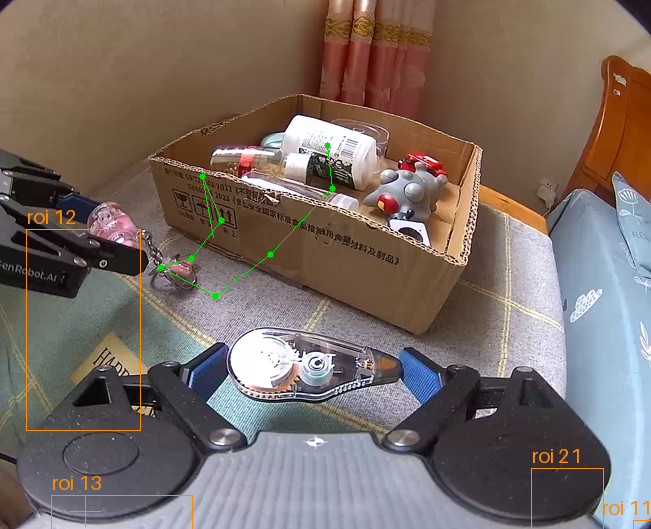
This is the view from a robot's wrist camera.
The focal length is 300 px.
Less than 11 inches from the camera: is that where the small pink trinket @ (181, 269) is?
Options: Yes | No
Yes
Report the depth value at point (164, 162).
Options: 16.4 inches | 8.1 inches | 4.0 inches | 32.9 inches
8.1 inches
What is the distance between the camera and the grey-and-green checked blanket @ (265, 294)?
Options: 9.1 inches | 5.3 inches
9.1 inches
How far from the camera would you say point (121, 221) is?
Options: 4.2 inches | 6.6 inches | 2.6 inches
6.6 inches
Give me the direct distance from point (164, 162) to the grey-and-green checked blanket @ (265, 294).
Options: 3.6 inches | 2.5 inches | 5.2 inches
5.2 inches
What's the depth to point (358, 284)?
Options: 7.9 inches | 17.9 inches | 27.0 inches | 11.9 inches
7.9 inches
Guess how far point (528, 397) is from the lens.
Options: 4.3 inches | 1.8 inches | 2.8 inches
2.8 inches
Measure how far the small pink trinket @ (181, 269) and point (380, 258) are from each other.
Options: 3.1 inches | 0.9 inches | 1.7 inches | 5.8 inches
5.8 inches
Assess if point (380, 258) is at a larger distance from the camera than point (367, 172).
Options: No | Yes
No
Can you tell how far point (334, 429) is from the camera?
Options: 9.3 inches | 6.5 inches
6.5 inches
